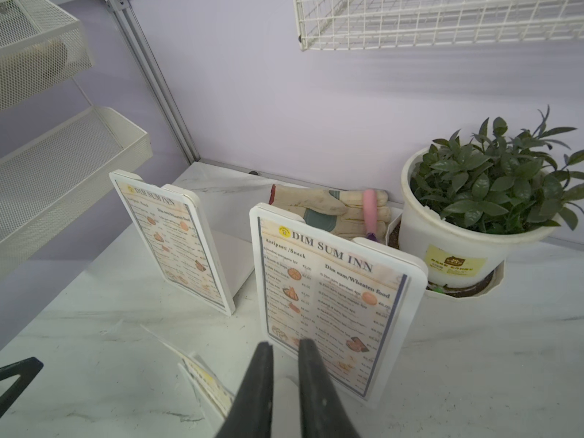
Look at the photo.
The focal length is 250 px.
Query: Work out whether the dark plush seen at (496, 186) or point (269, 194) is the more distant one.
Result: I don't see any dark plush in this image.
